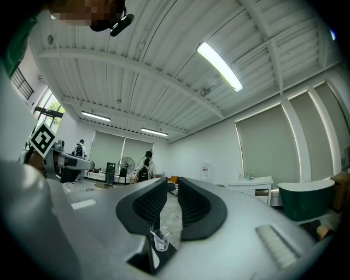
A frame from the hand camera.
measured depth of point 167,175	14ft.
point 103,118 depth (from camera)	8ft.
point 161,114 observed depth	9ft.
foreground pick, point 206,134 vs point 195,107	Point 195,107.
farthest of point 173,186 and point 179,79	Point 173,186.
